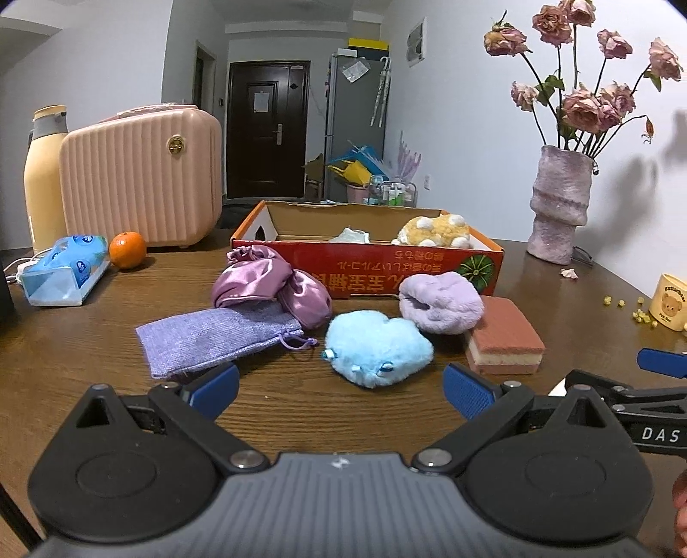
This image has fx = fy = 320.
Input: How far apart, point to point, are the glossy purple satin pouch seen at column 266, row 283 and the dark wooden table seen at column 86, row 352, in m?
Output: 0.204
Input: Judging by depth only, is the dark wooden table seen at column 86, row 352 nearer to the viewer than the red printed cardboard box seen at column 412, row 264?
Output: Yep
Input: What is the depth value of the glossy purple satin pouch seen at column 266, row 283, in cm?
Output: 26.9
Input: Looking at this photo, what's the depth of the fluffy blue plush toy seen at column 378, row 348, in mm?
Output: 237
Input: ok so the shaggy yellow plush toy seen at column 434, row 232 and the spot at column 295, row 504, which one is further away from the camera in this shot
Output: shaggy yellow plush toy seen at column 434, row 232
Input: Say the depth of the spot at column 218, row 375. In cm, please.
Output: 11.6
